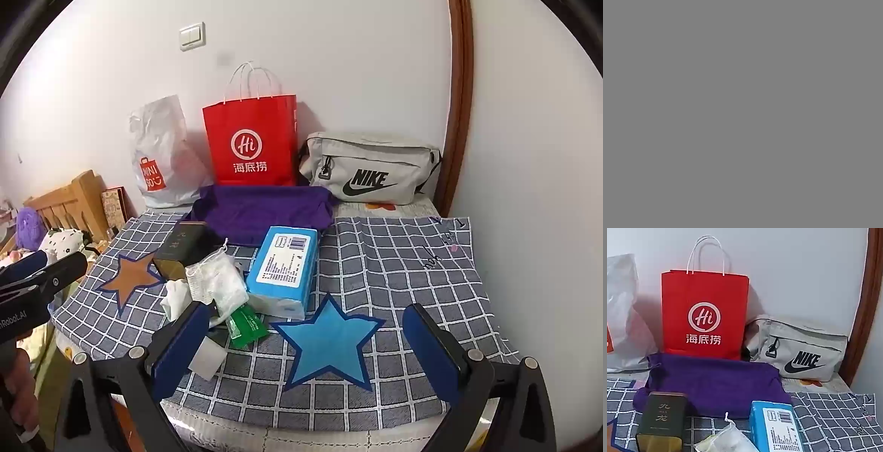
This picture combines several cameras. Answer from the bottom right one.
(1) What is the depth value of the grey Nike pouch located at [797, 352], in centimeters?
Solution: 65 centimetres
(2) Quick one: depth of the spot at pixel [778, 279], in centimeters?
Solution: 71 centimetres
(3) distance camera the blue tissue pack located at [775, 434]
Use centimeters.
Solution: 36 centimetres
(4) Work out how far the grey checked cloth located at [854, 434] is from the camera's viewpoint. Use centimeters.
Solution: 48 centimetres
